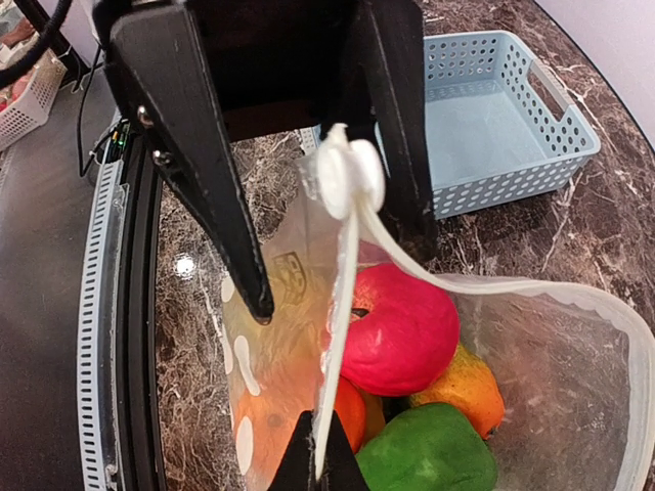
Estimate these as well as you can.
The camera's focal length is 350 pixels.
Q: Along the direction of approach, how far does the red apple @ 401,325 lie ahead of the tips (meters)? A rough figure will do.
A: ~0.06 meters
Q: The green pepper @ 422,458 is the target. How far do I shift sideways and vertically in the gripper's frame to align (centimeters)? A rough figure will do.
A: right 5 centimeters, down 6 centimeters
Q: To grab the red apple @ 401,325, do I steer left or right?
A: right
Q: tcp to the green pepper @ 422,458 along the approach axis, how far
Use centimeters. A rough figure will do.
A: ~2 centimeters
